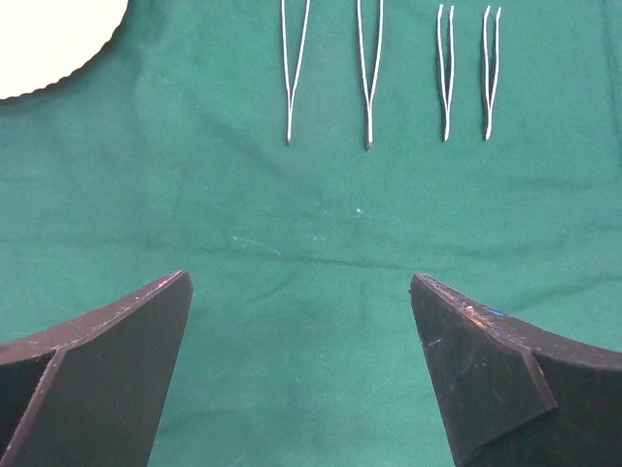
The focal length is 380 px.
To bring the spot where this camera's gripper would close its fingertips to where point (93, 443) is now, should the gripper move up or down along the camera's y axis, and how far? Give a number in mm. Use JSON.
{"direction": "down", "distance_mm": 27}

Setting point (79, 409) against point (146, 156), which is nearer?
point (79, 409)

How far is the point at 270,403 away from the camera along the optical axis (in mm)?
222

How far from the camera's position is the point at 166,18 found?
0.260 m

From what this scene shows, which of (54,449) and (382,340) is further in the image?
(382,340)

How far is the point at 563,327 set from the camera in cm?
23.8

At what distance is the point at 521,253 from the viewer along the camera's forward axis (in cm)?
24.6

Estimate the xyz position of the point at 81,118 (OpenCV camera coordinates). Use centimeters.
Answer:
(-14.4, -7.7, 24.5)

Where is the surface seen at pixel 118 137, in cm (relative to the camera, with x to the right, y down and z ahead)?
(-12.0, -6.4, 24.4)

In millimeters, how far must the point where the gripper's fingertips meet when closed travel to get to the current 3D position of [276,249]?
90

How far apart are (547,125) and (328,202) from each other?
16.5 cm

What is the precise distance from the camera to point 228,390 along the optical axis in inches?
8.75

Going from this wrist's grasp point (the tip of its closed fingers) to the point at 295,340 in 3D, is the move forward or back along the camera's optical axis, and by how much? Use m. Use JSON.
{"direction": "forward", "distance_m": 0.080}

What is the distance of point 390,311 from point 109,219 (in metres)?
0.183

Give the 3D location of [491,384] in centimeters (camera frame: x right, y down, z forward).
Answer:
(4.3, 3.4, 8.7)

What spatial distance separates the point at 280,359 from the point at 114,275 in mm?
113

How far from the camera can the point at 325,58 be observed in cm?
26.2

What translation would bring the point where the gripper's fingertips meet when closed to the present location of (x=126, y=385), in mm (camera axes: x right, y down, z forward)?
(-44, 20, -52)

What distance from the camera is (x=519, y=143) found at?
0.259 metres

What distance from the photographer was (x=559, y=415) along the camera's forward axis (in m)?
0.064

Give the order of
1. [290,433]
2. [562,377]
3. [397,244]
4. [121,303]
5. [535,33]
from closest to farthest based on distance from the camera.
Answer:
[562,377]
[121,303]
[290,433]
[397,244]
[535,33]

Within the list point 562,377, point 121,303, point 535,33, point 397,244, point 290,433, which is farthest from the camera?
point 535,33

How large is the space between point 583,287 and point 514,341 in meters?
0.211

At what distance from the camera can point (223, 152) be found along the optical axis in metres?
0.246

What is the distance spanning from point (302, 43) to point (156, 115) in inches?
4.34

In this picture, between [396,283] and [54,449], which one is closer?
[54,449]
